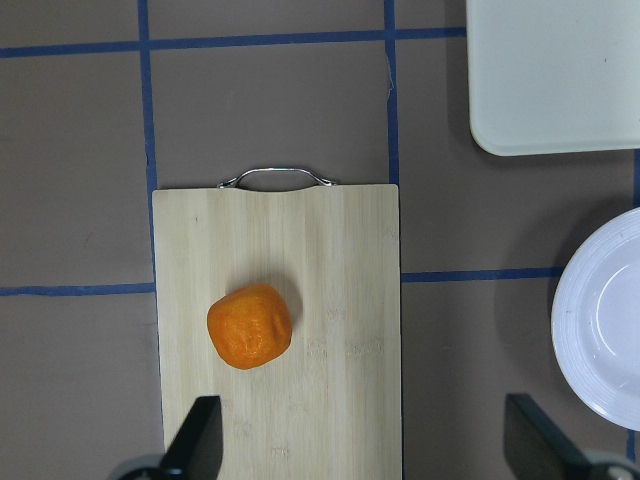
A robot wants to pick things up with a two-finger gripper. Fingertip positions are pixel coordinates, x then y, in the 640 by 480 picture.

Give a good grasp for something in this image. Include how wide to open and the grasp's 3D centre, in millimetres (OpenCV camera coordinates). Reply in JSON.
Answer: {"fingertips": [[207, 342], [296, 305]], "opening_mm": 90, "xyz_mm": [-66, 78, 424]}

